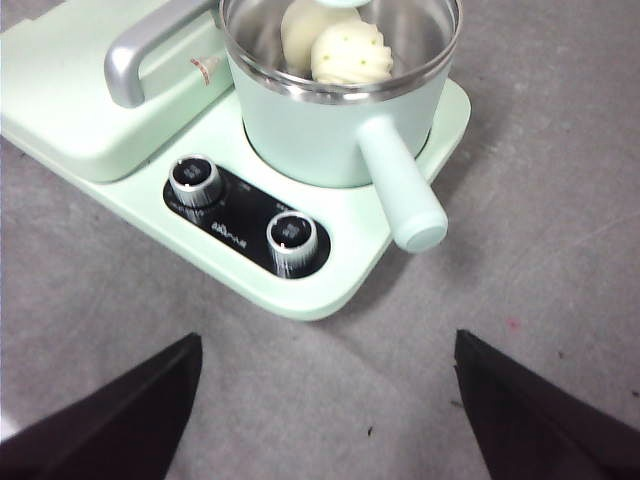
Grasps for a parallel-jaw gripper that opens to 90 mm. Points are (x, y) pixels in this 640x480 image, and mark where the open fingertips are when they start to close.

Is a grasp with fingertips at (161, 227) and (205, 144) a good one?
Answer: No

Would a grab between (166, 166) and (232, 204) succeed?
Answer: Yes

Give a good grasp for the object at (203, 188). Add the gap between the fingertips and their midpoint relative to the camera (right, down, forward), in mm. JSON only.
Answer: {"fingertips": [[167, 164], [231, 206]], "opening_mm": 63, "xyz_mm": [-94, -39, 327]}

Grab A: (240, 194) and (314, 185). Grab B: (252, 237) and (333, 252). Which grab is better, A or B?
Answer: B

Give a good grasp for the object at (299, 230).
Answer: [[253, 247], [332, 241]]

